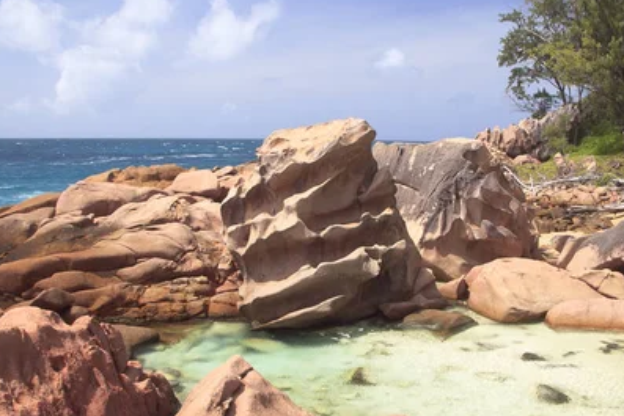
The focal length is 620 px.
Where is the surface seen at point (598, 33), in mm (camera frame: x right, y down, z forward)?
(11164, -6783, 24284)

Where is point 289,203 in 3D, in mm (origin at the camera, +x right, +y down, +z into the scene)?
(-359, -69, 10304)

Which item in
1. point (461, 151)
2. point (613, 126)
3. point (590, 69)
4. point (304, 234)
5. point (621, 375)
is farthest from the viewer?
point (613, 126)

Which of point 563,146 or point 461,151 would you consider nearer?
point 461,151

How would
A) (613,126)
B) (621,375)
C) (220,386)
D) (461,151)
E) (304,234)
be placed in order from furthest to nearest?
(613,126) > (461,151) > (304,234) > (621,375) > (220,386)

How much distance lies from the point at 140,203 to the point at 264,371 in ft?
24.1

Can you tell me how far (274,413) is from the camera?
5.79 m

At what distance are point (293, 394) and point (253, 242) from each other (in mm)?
3487

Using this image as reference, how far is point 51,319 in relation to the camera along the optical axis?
6031 mm

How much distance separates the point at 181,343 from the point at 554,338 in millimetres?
5582

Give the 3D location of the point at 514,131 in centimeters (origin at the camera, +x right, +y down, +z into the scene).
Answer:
(1062, -401, 3246)

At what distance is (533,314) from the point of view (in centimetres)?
970

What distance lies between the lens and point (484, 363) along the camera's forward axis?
8.13 metres

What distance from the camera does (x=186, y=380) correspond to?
7979 mm

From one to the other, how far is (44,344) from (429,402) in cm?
415

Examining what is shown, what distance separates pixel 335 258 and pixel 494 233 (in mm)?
3642

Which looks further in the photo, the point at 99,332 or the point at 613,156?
the point at 613,156

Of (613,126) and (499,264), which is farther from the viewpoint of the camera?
(613,126)

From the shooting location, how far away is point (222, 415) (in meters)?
5.65

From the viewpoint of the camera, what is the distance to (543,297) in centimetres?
989

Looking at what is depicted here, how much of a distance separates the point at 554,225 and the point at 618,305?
714 cm

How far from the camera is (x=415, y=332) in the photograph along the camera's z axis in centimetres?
956

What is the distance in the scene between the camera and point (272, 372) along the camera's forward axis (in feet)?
27.0
